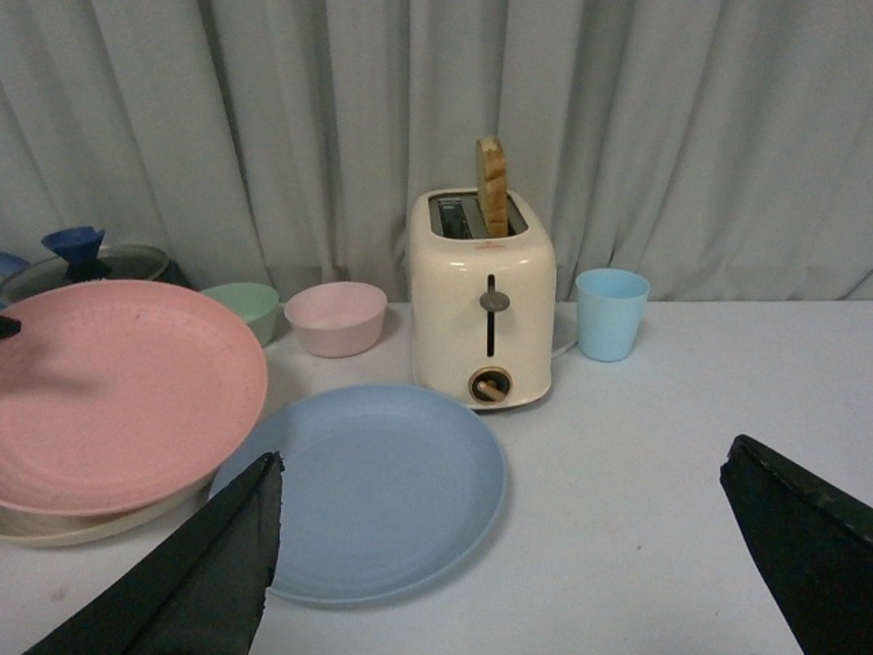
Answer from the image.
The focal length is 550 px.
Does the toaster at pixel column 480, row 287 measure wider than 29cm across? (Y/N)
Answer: N
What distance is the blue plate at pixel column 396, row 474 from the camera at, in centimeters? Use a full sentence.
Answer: In camera coordinates, the blue plate at pixel column 396, row 474 has a depth of 44.7cm.
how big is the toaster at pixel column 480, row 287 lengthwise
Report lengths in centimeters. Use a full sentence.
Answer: The actual length of the toaster at pixel column 480, row 287 is close to 18.2cm.
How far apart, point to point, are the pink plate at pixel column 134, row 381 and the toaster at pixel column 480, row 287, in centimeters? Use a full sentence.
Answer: The pink plate at pixel column 134, row 381 and the toaster at pixel column 480, row 287 are 30.1cm apart.
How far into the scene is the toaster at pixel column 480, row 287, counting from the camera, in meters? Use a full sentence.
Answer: From the lens, the toaster at pixel column 480, row 287 is about 0.447m away.
